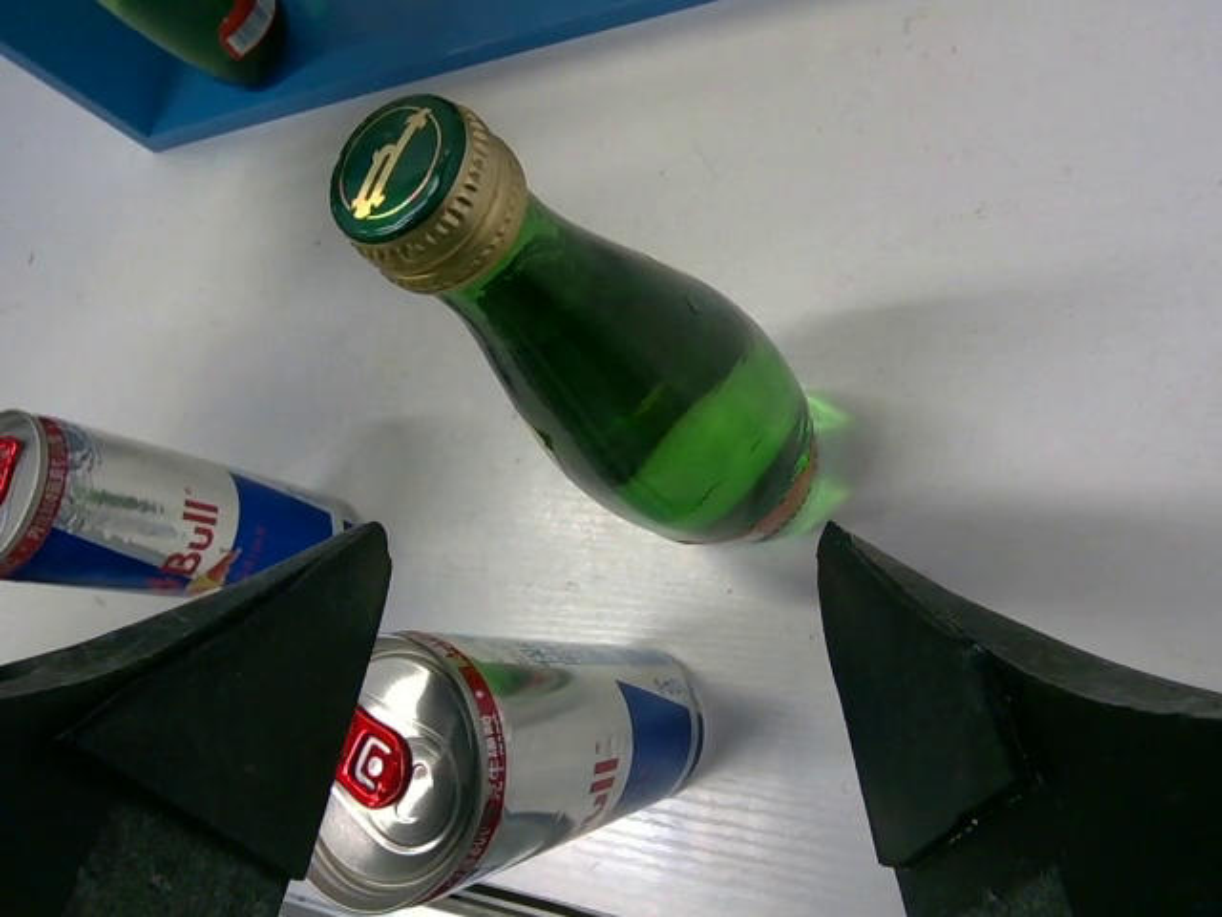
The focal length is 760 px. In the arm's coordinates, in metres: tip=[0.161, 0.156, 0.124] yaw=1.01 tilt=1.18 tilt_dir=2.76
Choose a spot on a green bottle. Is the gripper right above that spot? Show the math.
Green bottle: pixel (655, 392)
Spot straight below the gripper: (762, 598)
Offset right in the picture ≈ 0.010 m (as if seen from straight overhead; perspective puts the point's pixel left of the landing spot)
Offset up in the picture ≈ 0.032 m
Picture right, in the arm's axes = (cos(yaw), sin(yaw)) = (cos(1.01), sin(1.01)) = (0.532, 0.847)
Picture up, in the arm's axes = (-sin(yaw), cos(yaw)) = (-0.847, 0.532)
Move = offset right × picture right + offset up × picture up = 0.010 × (0.532, 0.847) + 0.032 × (-0.847, 0.532) = (-0.022, 0.025) m
New position = tip + move = (0.161, 0.156) + (-0.022, 0.025) = (0.139, 0.181) m
Length of the move = √((-0.022)² + 0.025²) = 0.033 m
Lined up (within 0.02 m)? 0.033 ≥ 0.02, so no
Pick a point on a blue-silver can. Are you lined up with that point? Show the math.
Blue-silver can: pixel (104, 511)
Spot straight below the gripper: (762, 598)
Offset right in the picture ≈ -0.180 m
Offset up in the picture ≈ 0.024 m
Picture right, in the arm's axes = (cos(yaw), sin(yaw)) = (cos(1.01), sin(1.01)) = (0.532, 0.847)
Picture up, in the arm's axes = (-sin(yaw), cos(yaw)) = (-0.847, 0.532)
Move = offset right × picture right + offset up × picture up = -0.180 × (0.532, 0.847) + 0.024 × (-0.847, 0.532) = (-0.116, -0.140) m
New position = tip + move = (0.161, 0.156) + (-0.116, -0.140) = (0.045, 0.016) m
Length of the move = √((-0.116)² + (-0.140)²) = 0.182 m
Lined up (within 0.02 m)? 0.182 ≥ 0.02, so no
